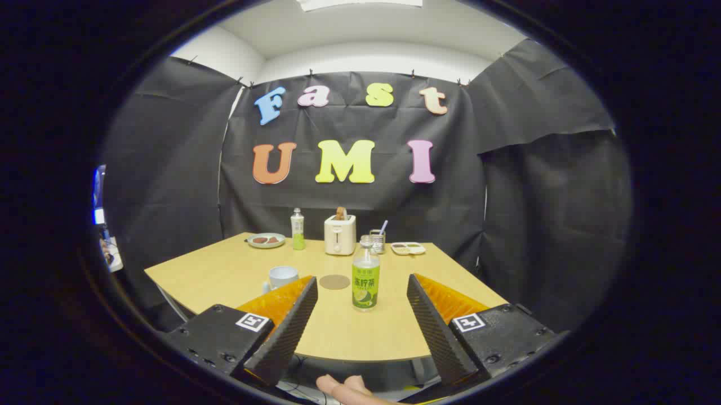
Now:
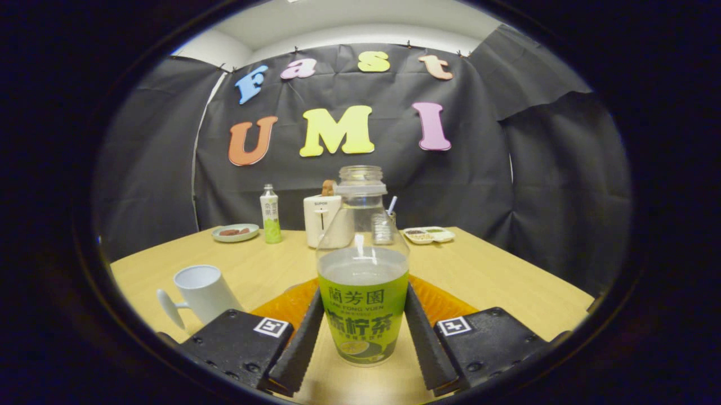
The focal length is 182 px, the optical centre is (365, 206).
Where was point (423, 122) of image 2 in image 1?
[415, 158]
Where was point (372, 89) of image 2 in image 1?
[376, 124]
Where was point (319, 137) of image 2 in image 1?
[331, 166]
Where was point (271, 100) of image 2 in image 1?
[289, 125]
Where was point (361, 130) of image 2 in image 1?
[365, 163]
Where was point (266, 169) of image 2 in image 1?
[286, 189]
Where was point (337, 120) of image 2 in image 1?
[346, 153]
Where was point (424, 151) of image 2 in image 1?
[413, 183]
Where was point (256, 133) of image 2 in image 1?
[278, 156]
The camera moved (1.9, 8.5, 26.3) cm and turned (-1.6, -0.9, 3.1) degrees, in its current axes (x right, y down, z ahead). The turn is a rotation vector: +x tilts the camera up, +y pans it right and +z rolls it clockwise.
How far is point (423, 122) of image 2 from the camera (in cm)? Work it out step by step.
In image 1: (415, 158)
Lens distortion: too large to triangulate
Depth ≈ 75.3 cm
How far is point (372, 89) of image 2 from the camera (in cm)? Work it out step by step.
In image 1: (376, 124)
Lens distortion: too large to triangulate
Depth ≈ 76.2 cm
